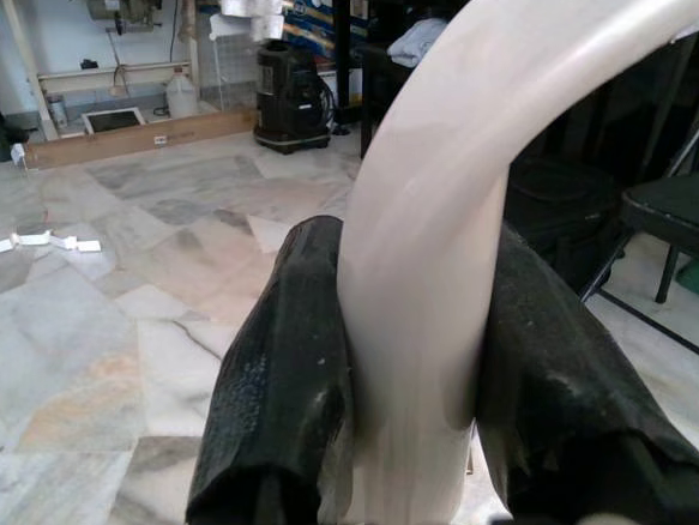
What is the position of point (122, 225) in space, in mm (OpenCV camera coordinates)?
(-690, -113, 1444)

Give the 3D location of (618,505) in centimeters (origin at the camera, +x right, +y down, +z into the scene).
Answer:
(3.9, 3.5, 6.9)

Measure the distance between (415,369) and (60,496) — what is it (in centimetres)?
92.1

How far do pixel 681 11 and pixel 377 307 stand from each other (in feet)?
0.183

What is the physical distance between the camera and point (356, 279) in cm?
6.2

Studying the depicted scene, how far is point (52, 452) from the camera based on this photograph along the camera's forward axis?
2.714 feet

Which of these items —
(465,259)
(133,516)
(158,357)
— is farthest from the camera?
(158,357)

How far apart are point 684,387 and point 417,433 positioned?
1.157 meters

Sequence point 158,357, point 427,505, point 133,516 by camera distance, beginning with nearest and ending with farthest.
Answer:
1. point 427,505
2. point 133,516
3. point 158,357

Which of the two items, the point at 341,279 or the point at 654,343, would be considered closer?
the point at 341,279

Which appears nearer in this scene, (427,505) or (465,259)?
(465,259)

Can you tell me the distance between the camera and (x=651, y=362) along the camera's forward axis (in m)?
1.043

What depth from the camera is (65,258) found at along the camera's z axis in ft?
4.239

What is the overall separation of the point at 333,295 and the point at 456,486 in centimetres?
4.6

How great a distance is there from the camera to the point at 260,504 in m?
0.068

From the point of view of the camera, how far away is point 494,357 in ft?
0.211

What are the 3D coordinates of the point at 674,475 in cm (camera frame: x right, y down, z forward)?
(4.6, 3.0, 6.8)

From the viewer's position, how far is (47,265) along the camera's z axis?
125.9 cm

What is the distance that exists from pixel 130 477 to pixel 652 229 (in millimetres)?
967

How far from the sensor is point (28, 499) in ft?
2.507

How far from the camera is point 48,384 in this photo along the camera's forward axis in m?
0.940

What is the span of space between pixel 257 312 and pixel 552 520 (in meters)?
0.054

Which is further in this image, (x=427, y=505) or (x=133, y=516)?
(x=133, y=516)
